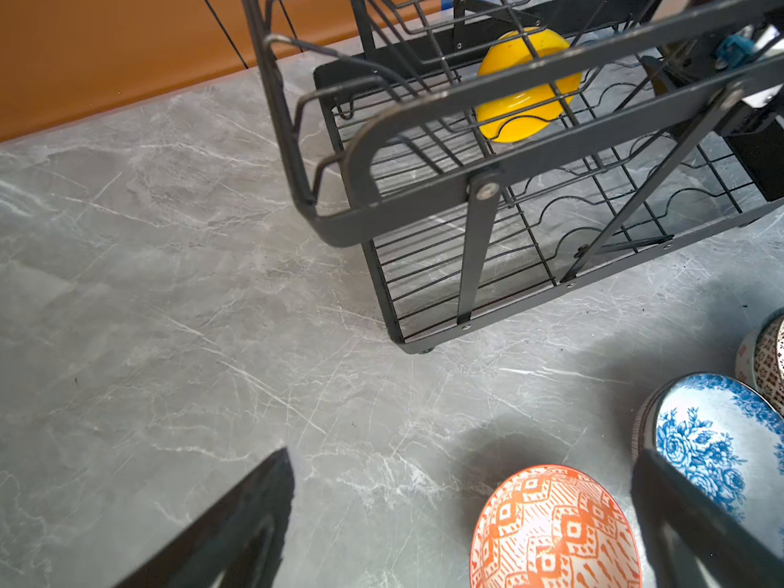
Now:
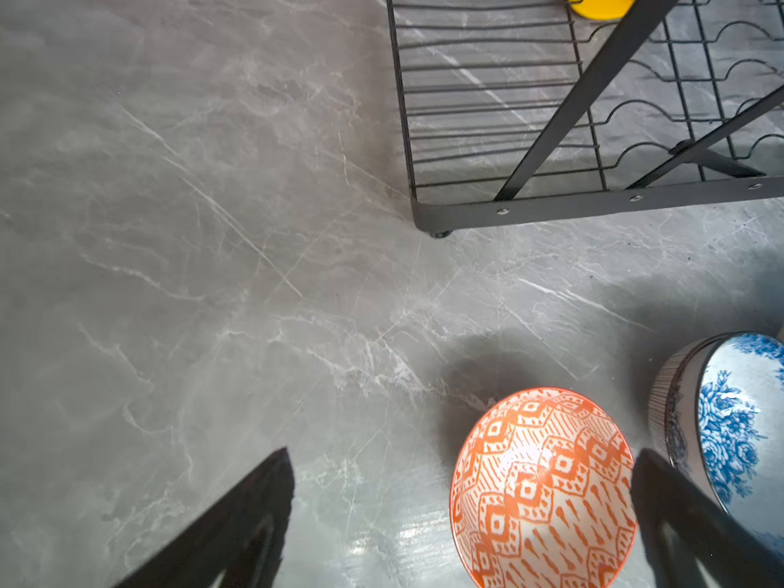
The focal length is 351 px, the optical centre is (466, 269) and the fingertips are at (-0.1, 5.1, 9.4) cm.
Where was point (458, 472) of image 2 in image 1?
[474, 562]
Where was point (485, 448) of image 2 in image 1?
[500, 532]
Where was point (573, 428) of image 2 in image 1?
[572, 494]
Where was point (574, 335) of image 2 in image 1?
[559, 405]
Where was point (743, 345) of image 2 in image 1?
[693, 385]
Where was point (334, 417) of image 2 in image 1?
[368, 534]
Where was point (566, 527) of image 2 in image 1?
out of view
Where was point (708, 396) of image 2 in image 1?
[685, 434]
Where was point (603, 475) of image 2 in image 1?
[607, 533]
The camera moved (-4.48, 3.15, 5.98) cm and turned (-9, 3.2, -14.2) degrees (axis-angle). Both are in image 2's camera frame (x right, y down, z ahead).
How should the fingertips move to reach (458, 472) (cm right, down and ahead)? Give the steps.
Same point in image 1: (474, 562)
Lens distortion: small, but non-square pixels can throw off triangulation
Depth by eye ≈ 20.2 cm
Right of the camera ≈ -0.4 cm
Down from the camera ≈ 10.9 cm
From the fingertips = (right, down, depth) − fingertips = (-0.4, 10.9, 20.2) − (-0.1, 5.1, 9.4) = (-0.3, 5.8, 10.8) cm
Would closing now pinch that exact spot? no
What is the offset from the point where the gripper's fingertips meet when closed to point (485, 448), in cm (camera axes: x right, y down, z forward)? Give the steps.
Same point in image 1: (500, 532)
Lens distortion: small, but non-square pixels can throw off triangulation
Depth by eye ≈ 24.5 cm
Right of the camera ≈ 1.4 cm
Down from the camera ≈ 11.7 cm
From the fingertips = (right, down, depth) − fingertips = (1.4, 11.7, 24.5) − (-0.1, 5.1, 9.4) = (1.5, 6.6, 15.1) cm
Would closing now pinch that exact spot? no
